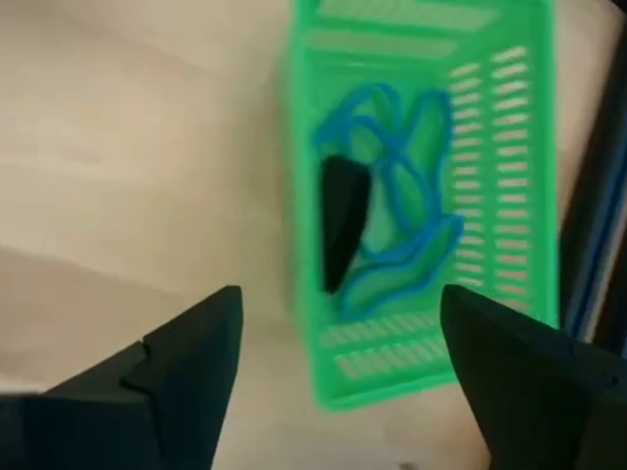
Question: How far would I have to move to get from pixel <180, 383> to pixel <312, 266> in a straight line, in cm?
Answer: It's about 8 cm.

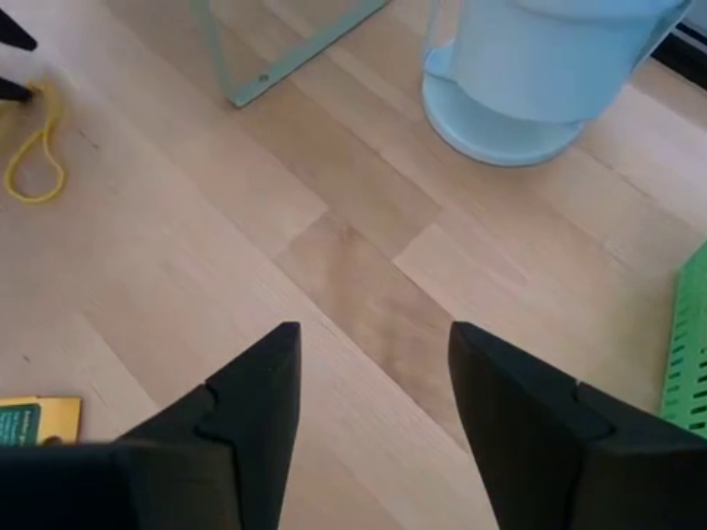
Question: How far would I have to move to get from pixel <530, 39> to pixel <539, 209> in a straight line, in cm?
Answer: It's about 10 cm.

